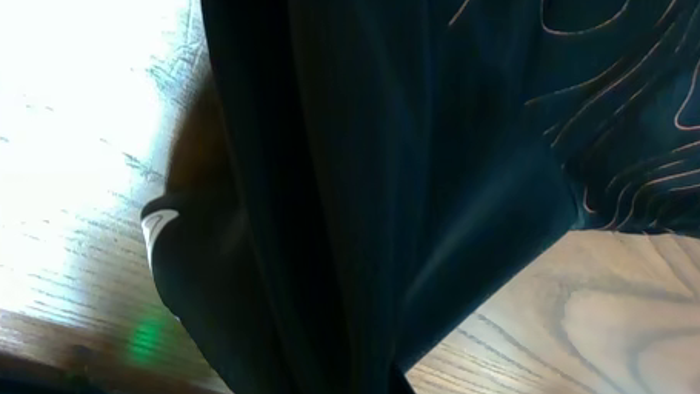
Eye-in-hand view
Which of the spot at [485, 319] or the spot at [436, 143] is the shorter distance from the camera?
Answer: the spot at [436, 143]
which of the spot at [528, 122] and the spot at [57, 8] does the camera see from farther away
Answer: the spot at [528, 122]
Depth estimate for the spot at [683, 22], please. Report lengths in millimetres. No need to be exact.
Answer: 193 mm
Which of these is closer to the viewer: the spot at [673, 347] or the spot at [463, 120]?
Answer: the spot at [463, 120]
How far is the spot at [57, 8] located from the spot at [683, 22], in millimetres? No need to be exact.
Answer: 220 mm
